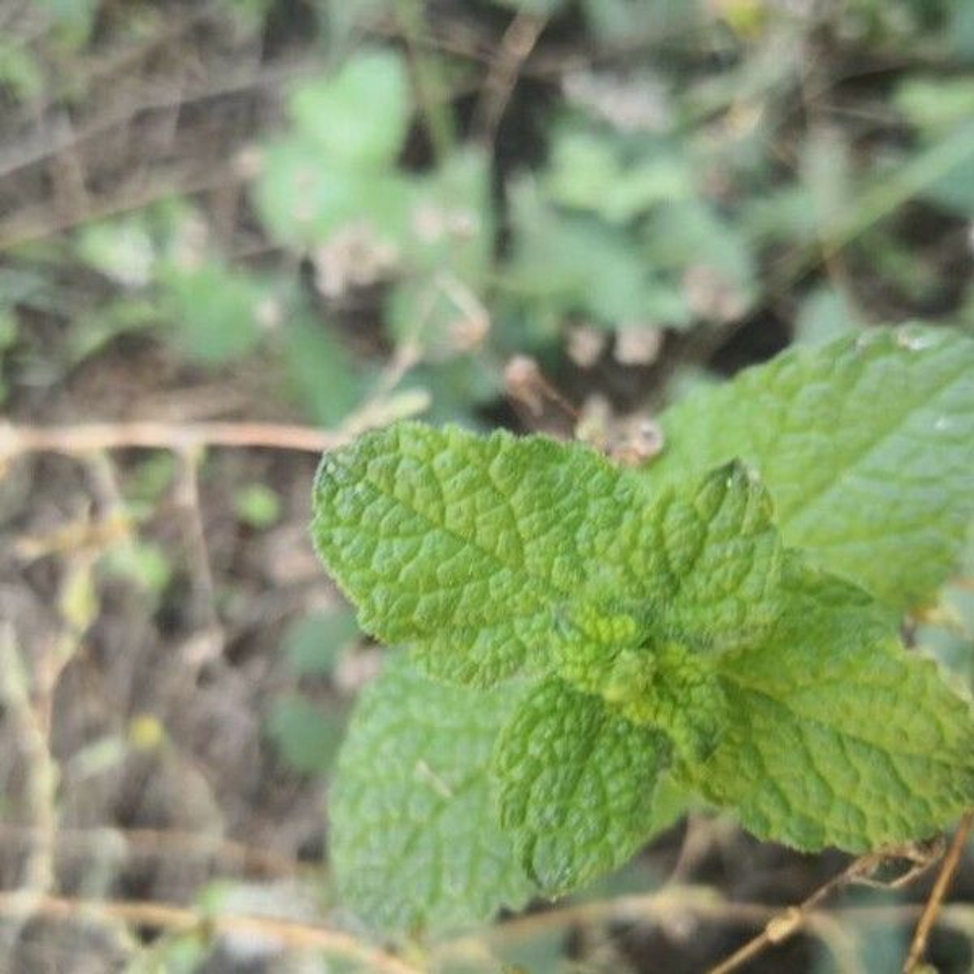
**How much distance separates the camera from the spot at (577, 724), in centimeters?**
~24.1 cm.

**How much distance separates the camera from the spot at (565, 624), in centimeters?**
~24.1 cm.

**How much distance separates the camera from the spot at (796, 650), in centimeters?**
~24.4 cm.

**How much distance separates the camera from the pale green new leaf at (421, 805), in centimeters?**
~26.6 cm.

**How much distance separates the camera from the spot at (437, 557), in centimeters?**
~24.1 cm.

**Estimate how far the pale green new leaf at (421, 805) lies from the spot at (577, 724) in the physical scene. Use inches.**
~1.3 in.

